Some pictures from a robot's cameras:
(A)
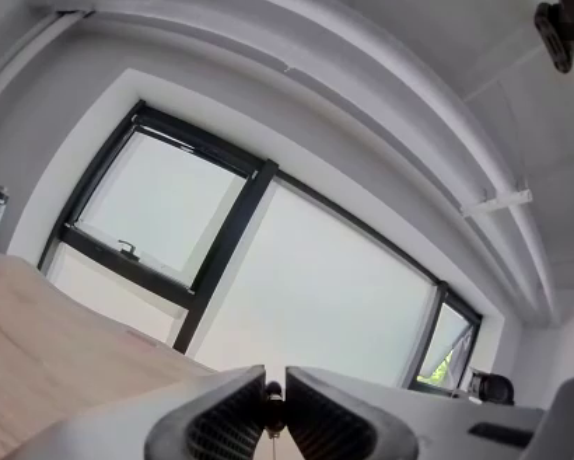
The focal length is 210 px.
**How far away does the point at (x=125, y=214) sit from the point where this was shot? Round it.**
It's roughly 102 cm from the lens.

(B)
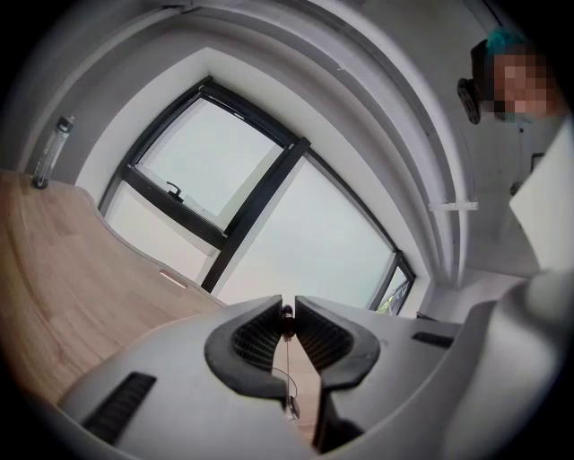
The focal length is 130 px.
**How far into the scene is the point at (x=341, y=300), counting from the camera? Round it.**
Somewhere near 121 cm.

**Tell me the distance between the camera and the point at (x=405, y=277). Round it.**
Looks like 174 cm.

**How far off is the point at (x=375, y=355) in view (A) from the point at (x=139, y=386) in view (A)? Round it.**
Just about 152 cm.

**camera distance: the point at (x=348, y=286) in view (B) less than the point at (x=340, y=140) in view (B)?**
no

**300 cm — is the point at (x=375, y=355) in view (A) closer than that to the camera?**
yes

